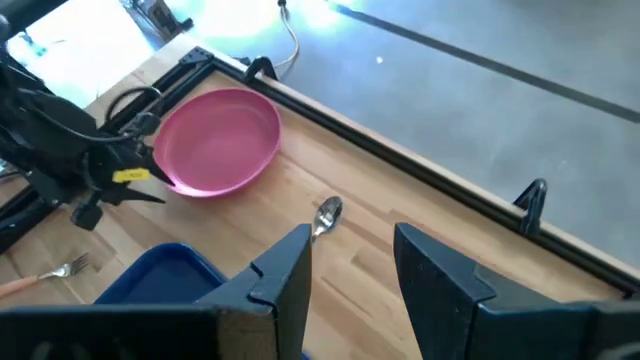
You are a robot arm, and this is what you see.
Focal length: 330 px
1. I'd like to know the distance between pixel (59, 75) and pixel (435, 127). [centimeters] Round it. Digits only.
251
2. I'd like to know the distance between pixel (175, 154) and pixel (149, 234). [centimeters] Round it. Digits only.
16
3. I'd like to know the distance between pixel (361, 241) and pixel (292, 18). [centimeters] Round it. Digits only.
211
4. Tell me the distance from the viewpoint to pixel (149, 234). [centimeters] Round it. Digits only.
57
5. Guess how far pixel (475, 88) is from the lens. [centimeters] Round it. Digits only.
173
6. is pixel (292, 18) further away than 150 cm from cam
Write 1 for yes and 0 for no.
1
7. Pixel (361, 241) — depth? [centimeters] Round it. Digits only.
52
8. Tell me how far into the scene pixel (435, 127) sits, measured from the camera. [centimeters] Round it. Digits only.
164
